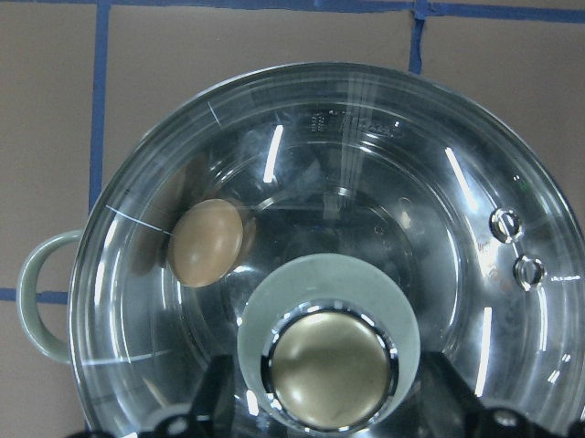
Roughly how far is the surface at (269, 108) from the surface at (30, 231) in the actual scene?
Answer: 24.7 cm
How far into the scene is the surface at (269, 108), counting from the camera?
Answer: 20.8 cm
Camera distance of the surface at (206, 51)?
Answer: 32.7 cm
The surface at (564, 128) vs the surface at (374, 84), which is nearer the lens?
Answer: The surface at (374, 84)
Is distance camera to the surface at (313, 270) smaller than 20 cm?
Answer: Yes
please estimate depth for the surface at (30, 231)
Answer: 33.9 cm
the depth at the surface at (526, 119)?
Answer: 32.1 cm
How far is the surface at (374, 84) located from the surface at (313, 270)?
Answer: 9.6 cm
